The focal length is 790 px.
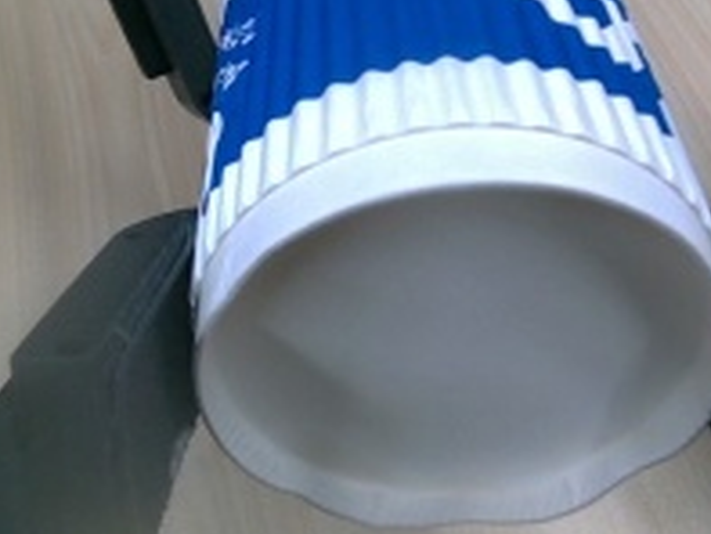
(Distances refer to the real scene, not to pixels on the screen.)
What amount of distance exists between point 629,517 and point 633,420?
140 mm

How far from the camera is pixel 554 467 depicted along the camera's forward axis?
91mm

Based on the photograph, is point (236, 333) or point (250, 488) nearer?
point (236, 333)

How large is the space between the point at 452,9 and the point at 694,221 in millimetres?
32

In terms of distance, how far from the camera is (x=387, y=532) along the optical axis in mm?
217

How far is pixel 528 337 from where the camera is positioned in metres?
0.080

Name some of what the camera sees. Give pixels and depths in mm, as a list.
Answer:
- cup [442, 146]: 67 mm

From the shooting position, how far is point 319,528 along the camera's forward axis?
0.220m

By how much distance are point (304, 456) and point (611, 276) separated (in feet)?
0.128

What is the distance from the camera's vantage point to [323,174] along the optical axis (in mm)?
70

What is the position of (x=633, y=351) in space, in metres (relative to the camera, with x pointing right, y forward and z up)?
(0.029, 0.081, -0.009)

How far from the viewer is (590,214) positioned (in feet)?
0.229

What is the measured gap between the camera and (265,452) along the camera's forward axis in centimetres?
8.6

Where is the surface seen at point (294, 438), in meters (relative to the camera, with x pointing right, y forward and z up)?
(-0.007, 0.087, -0.019)

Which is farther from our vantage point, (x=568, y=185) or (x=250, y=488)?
(x=250, y=488)

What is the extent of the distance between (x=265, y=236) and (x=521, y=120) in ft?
0.082

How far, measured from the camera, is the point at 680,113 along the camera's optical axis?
0.269 metres
